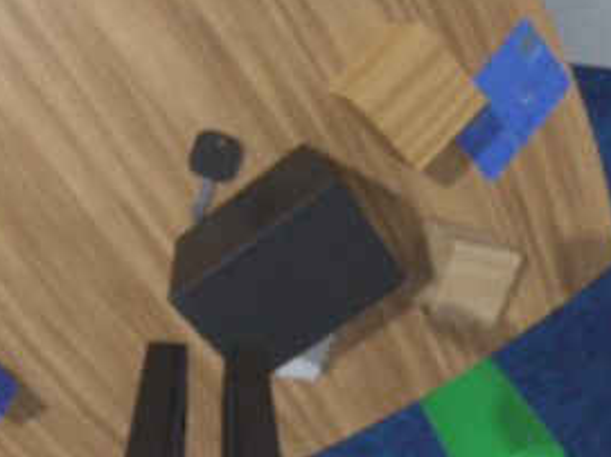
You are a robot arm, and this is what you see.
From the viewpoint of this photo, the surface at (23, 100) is 24 cm away.
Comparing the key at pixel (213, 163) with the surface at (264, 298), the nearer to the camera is the surface at (264, 298).
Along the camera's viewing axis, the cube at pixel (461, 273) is 27 cm out.
